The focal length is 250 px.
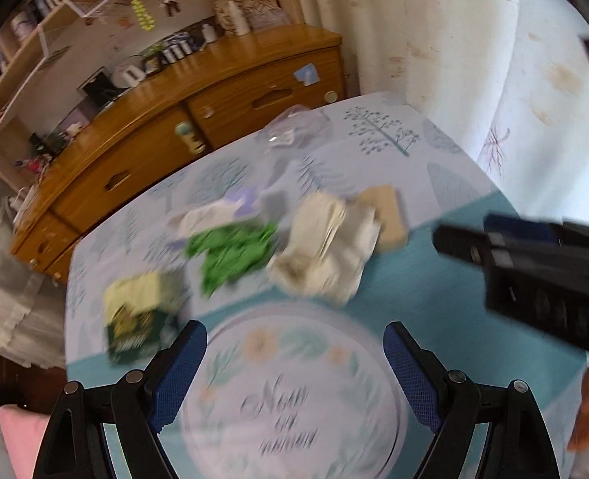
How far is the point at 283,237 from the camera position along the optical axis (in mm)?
257

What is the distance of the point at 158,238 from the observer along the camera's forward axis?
1.010 ft

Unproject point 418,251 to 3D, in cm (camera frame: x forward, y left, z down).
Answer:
(21.8, -11.8, 0.9)

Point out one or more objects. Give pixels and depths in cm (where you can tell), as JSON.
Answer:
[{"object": "green wrapper", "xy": [231, 253], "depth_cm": 22.7}, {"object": "pink cushion", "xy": [19, 440]}, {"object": "wooden dresser", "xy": [202, 102], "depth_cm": 44.3}, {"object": "crumpled whitish paper", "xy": [325, 244], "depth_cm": 17.7}, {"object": "clear plastic cup", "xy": [292, 128]}]

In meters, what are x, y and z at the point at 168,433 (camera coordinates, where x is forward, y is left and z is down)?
(0.178, 0.134, 0.199)

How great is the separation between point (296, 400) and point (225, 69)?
549 millimetres

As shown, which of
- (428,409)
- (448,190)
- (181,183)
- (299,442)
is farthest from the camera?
(181,183)

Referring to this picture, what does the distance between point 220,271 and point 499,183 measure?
0.35 meters

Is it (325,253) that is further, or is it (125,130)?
(125,130)

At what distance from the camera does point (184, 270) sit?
0.27 m

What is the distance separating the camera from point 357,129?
31.8cm

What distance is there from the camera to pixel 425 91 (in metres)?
0.29

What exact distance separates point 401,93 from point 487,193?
0.23 meters

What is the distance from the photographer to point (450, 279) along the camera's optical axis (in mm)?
197

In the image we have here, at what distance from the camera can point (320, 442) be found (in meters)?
0.15

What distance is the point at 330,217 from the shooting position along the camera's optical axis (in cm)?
17.7

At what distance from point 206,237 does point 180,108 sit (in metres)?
0.38

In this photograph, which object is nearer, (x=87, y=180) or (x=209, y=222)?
(x=209, y=222)
